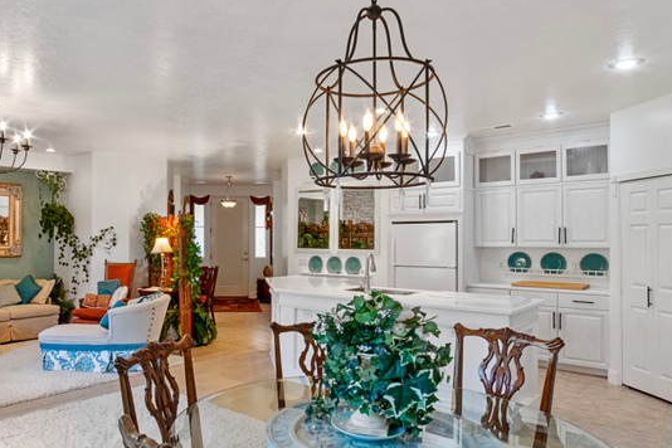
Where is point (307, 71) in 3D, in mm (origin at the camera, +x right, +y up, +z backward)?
(-225, 1070, -3832)

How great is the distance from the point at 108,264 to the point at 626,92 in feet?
20.1

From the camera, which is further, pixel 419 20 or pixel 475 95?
pixel 475 95

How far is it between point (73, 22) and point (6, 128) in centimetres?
349

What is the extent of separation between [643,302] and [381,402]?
4352 mm

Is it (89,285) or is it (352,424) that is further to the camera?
(89,285)

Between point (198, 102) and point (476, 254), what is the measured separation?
13.0ft

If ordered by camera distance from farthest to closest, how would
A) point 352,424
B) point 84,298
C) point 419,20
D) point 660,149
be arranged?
point 84,298 → point 660,149 → point 419,20 → point 352,424

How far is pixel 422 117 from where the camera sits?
5.75 meters

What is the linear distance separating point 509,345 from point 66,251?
679 cm

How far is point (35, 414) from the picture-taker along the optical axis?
3.99 metres

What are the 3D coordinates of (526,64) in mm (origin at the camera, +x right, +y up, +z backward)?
(1224, 1073, -3943)

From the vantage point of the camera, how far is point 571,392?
5.46m

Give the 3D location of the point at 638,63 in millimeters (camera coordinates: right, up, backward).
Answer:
(1954, 1081, -4068)

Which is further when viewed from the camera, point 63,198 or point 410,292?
point 63,198

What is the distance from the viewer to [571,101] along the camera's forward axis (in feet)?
16.8

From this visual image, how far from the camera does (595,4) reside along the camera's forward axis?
9.67 ft

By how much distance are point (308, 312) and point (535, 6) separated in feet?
10.1

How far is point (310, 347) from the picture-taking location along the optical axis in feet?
10.5

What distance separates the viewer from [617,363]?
18.8 feet

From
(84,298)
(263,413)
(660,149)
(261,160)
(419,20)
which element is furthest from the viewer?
(261,160)

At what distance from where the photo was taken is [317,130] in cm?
608

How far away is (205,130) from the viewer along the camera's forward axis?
5.83 meters
